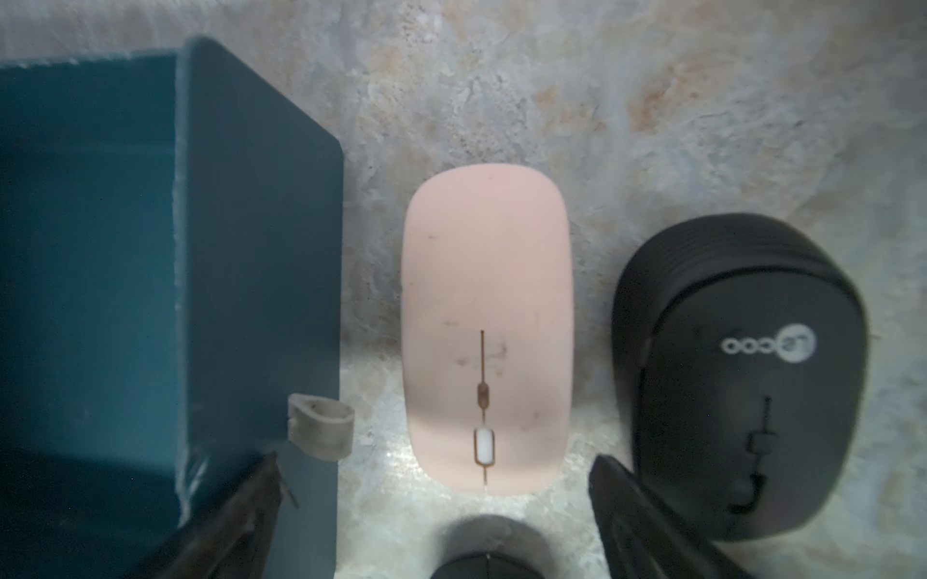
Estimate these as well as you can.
Centering the claw on the open drawer at pixel (261,252) means moving it 4.9 cm to the left and 5.7 cm up.
Measured against the black mouse at pixel (742,375) and the pink mouse at pixel (486,326), the gripper tips sit closer to the pink mouse.
Along where the gripper points, the separation between its tips and the open drawer at pixel (261,252) is 1.9 cm.
